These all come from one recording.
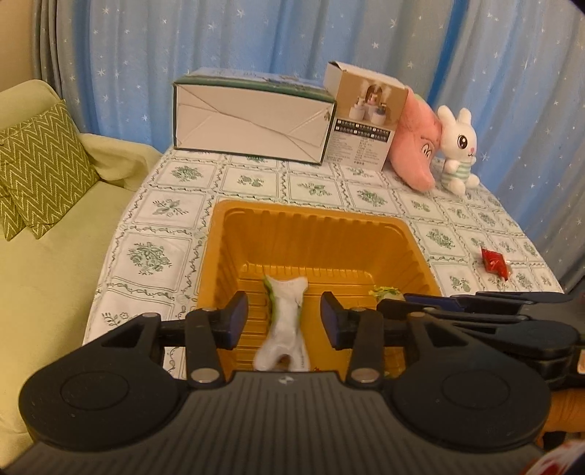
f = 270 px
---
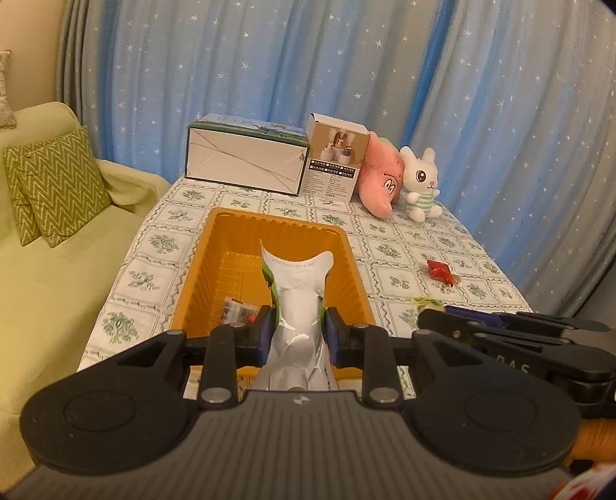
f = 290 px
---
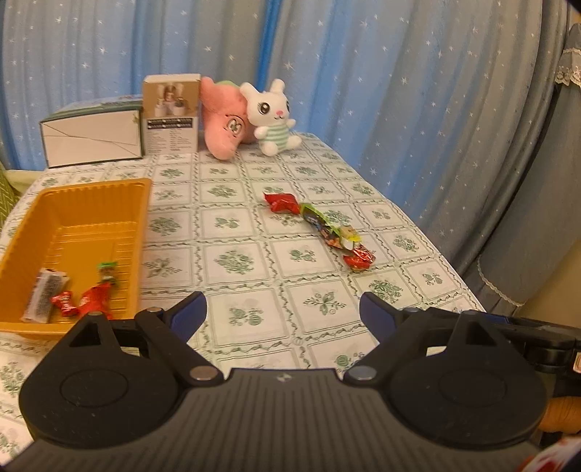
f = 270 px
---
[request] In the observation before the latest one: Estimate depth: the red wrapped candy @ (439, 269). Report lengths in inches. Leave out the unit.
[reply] 19.7
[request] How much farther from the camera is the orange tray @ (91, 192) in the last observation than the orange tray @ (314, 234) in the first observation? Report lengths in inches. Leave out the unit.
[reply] 2.5
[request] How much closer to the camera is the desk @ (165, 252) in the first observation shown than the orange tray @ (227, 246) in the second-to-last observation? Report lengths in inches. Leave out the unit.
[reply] 6.3
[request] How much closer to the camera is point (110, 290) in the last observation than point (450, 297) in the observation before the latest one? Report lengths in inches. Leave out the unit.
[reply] 7.8
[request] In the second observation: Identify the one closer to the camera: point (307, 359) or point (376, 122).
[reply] point (307, 359)
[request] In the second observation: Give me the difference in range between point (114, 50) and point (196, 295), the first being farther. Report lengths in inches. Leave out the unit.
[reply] 20.7
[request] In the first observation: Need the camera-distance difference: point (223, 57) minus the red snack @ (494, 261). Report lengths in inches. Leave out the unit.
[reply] 13.0
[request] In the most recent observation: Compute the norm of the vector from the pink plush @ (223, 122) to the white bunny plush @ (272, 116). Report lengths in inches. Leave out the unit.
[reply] 4.6
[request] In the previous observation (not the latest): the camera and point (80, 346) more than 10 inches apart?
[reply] yep
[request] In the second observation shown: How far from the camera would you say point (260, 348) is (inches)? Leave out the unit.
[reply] 3.8
